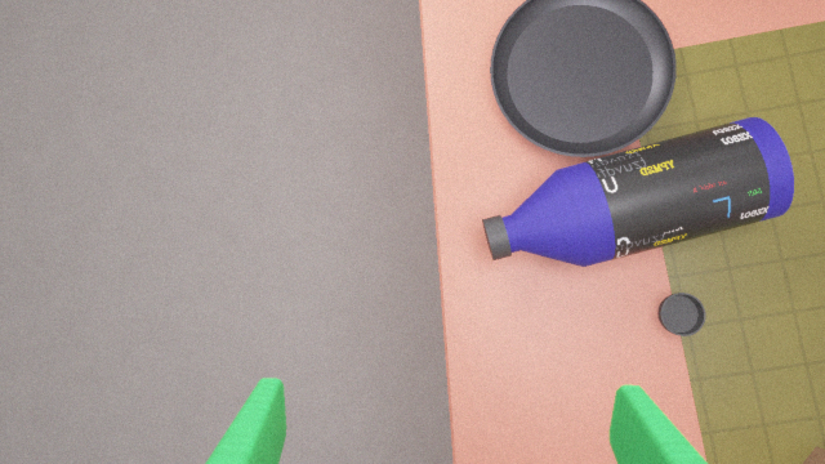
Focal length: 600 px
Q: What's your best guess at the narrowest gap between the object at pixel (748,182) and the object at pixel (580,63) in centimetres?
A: 1 cm
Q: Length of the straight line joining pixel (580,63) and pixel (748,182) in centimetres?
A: 15 cm
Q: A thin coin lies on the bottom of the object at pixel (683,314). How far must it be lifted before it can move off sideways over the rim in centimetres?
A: 1 cm
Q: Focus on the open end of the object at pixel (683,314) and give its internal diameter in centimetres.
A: 3 cm
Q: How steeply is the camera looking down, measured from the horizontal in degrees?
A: 81°
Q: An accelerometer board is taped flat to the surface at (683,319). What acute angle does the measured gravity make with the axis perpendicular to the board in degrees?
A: 0°
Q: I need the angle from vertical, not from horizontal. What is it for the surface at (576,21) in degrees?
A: 90°
